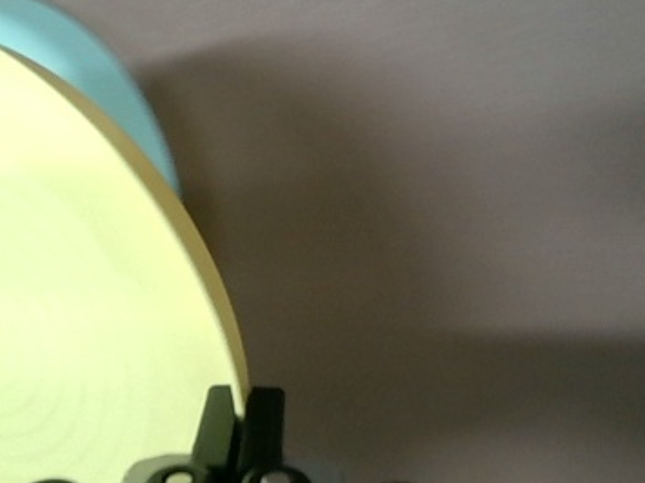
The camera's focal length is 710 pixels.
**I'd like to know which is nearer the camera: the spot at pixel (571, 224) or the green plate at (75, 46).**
the spot at pixel (571, 224)

